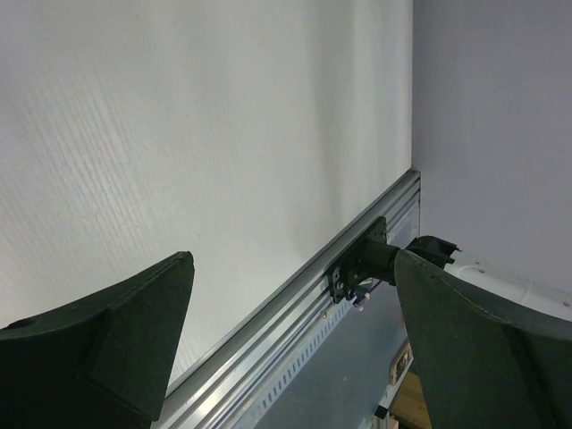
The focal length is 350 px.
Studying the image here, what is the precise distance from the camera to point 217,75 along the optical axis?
1.038 feet

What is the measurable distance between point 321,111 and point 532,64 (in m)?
0.43

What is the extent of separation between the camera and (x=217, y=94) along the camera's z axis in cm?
32.0

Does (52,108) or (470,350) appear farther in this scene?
(52,108)

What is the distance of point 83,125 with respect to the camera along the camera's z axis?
0.24m

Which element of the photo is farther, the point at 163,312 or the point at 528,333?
the point at 163,312

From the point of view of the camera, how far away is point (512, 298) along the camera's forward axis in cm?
45.6

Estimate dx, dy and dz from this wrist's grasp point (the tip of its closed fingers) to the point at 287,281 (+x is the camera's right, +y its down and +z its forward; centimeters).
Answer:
(-0.5, 7.0, 31.6)

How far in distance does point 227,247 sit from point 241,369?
0.535 ft

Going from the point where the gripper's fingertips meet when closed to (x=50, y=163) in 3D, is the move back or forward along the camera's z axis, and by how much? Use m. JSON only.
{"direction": "forward", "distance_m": 0.075}

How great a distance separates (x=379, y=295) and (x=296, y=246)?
0.35 m

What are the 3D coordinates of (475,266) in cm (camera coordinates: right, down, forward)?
(26.6, 7.4, 49.8)

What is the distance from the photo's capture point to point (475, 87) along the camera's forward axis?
671mm

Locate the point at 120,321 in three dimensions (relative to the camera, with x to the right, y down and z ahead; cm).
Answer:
(-4.4, 2.7, 8.9)

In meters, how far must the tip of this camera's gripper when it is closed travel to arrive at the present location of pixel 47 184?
0.18

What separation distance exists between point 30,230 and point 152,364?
17.3 cm

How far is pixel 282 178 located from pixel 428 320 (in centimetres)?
32.2

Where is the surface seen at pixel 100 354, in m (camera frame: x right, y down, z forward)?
(-0.044, 0.032, 0.080)

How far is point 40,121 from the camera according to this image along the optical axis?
0.708 ft

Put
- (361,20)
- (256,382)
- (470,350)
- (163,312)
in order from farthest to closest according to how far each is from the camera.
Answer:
(361,20) → (256,382) → (163,312) → (470,350)

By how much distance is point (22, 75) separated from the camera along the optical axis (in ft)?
0.67

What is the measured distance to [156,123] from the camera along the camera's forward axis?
27.8 centimetres

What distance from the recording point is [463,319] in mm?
86

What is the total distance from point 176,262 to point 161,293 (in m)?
0.02

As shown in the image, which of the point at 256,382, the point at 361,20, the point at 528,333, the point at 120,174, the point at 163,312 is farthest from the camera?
the point at 361,20

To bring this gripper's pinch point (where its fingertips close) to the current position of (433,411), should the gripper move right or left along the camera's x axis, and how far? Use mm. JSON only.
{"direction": "right", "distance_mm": 43}

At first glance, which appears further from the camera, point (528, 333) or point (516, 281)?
point (516, 281)
